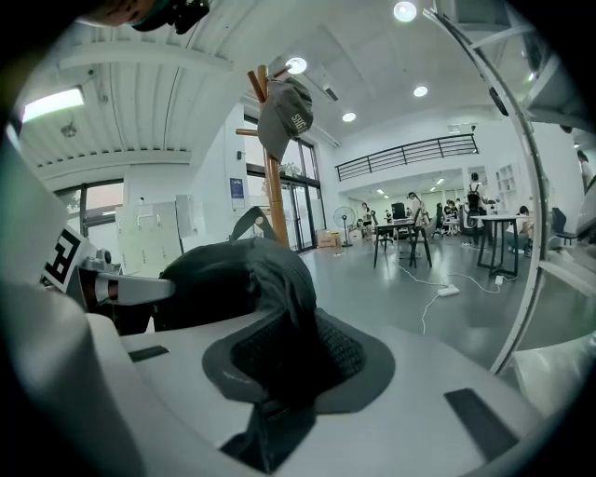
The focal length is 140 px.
Please compare the spot at [398, 182] and the grey cap at [285, 116] and say which is nearer to the camera.
a. the grey cap at [285, 116]
b. the spot at [398, 182]

a

In terms of distance from the camera, does the spot at [296, 242] exceed the spot at [322, 281]?
a. Yes
b. No

a

Could you estimate how far the spot at [313, 196] is from the camera?
a. 3.03m
b. 9.08m
c. 1.75m
d. 5.24m

d

